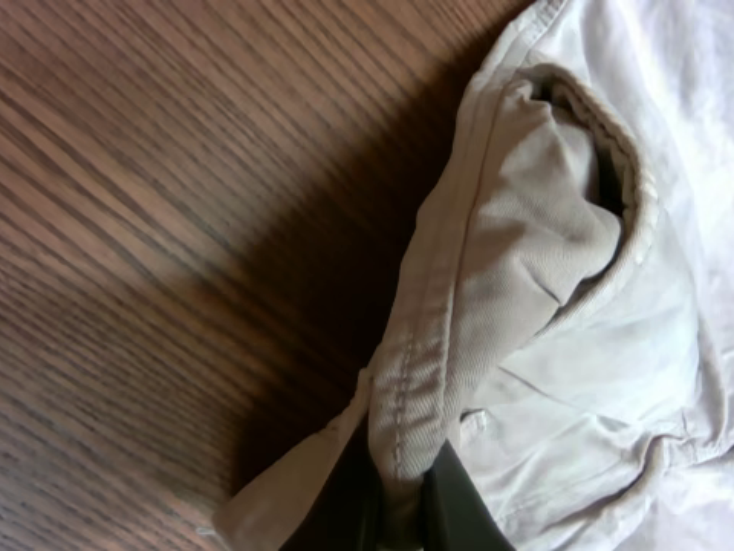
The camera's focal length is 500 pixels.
How far does the camera sit from point (488,57)? Roughly is fine. Tell me briefly.
Answer: The depth is 205 millimetres.
please estimate depth for point (317,107)
Roughly is fine. Tell me briefly.
Answer: Depth: 187 millimetres.
dist point (77,398) to point (0,173)? Roughly is fine. Tell me briefly.
Answer: Straight line: 69 millimetres.
How much distance separates the camera from point (208,144)? Roughly is fine. Tell me briefly.
Answer: Close to 172 millimetres.
Is point (77,398) at less than 250 millimetres from the camera? Reply YES or NO.
Answer: YES
